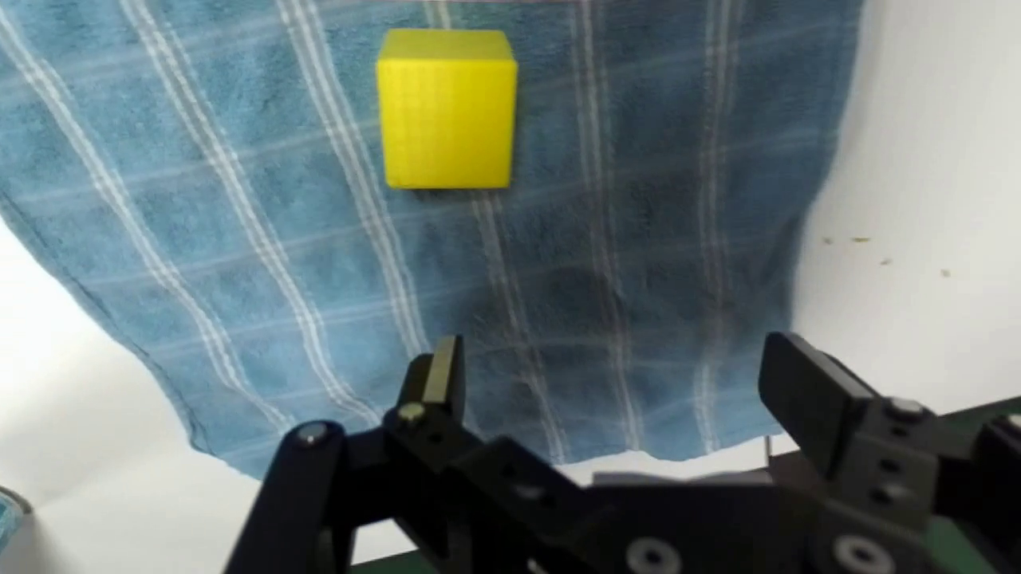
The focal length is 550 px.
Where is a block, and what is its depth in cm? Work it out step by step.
Location: (447, 119)
Edge pixels: (379, 109), (515, 109)
Span in the image = 515 - 379 = 136 px
Actual span ≈ 5.0 cm
Depth = focal length · actual span / span in the image = 550 · 5.0 / 136 = 20.2 cm
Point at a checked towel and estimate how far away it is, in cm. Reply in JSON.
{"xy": [263, 238], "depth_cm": 28.7}
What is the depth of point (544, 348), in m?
0.347
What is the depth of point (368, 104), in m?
0.249
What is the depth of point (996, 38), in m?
0.250
